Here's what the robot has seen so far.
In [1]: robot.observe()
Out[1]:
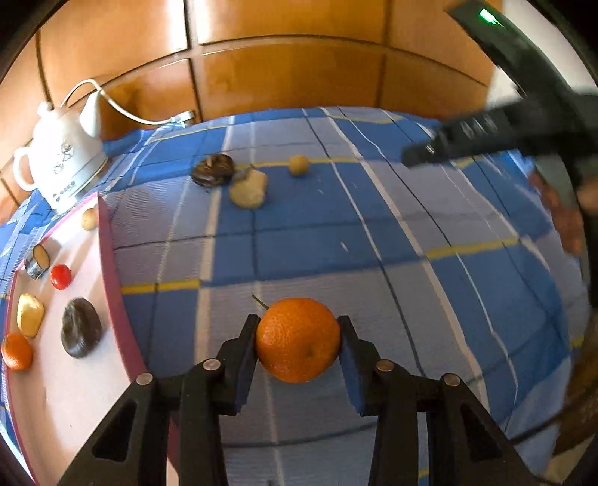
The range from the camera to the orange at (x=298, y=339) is 3.5 inches.
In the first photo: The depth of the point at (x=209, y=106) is 14.5 inches.
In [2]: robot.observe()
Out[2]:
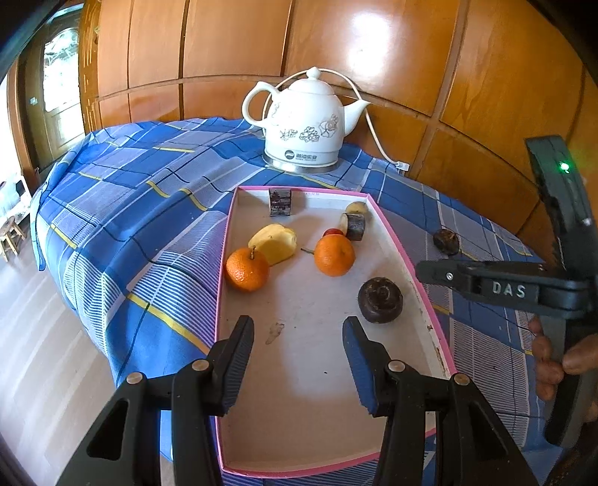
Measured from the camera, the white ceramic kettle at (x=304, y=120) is 12.9 inches away.
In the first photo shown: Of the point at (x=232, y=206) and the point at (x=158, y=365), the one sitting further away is the point at (x=232, y=206).
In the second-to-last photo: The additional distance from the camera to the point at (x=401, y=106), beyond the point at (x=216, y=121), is 2.8 inches.
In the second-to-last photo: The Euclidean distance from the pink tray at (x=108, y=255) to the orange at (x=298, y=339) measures 7.0 inches.
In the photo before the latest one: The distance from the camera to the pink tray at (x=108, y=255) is 5.8 inches.
